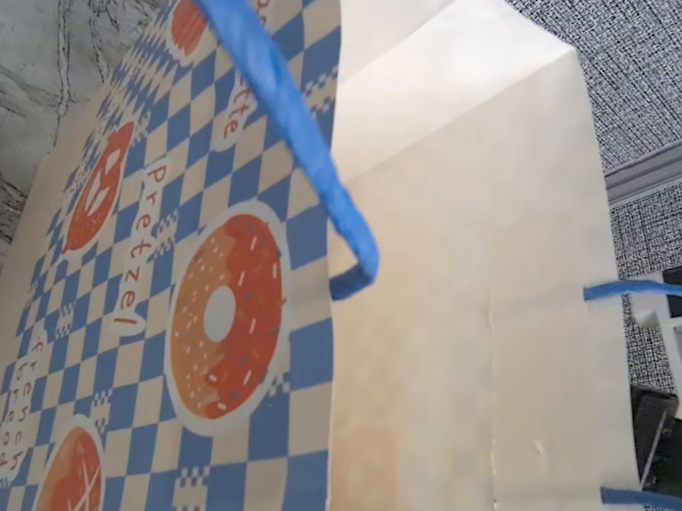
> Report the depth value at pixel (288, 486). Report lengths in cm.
Approx. 9.4 centimetres
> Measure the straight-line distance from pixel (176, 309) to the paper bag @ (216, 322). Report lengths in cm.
Approx. 2.0 centimetres
